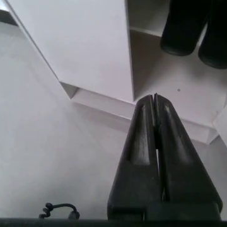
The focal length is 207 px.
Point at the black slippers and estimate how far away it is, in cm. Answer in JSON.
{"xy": [184, 28], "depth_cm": 45.4}
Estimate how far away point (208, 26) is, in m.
0.450
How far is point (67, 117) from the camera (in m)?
0.779
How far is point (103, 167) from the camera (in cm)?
70.3
